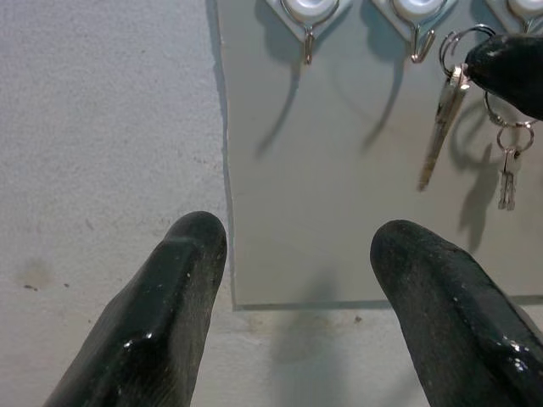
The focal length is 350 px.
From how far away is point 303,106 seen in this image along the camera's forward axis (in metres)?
0.206

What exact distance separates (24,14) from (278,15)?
141mm

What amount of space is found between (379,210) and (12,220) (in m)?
0.245

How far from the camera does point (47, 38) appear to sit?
0.196 metres

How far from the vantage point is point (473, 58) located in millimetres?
138

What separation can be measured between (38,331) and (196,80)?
223mm

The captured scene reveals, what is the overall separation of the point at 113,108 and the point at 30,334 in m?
0.189

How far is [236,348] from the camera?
0.869 ft

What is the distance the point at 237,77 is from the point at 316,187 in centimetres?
8.2

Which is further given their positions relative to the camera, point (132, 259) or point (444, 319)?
point (132, 259)

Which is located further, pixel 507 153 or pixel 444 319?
pixel 507 153

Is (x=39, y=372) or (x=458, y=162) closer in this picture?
(x=458, y=162)

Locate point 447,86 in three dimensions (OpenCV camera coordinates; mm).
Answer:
(75, -50, 151)

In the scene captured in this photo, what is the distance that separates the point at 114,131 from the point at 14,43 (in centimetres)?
7.0

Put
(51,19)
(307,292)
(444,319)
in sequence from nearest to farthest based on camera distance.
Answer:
(444,319), (51,19), (307,292)

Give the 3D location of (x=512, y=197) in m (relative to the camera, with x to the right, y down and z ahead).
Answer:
(0.152, -0.002, 0.222)

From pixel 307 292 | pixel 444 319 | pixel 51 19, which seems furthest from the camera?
pixel 307 292

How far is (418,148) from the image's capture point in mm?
213

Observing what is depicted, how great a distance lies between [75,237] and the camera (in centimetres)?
23.6

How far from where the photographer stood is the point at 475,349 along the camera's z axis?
0.057 m

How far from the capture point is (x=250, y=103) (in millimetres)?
207

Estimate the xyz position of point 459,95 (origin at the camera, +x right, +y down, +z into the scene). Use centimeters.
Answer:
(7.9, -4.6, 14.9)

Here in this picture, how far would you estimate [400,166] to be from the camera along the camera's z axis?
21.7 centimetres
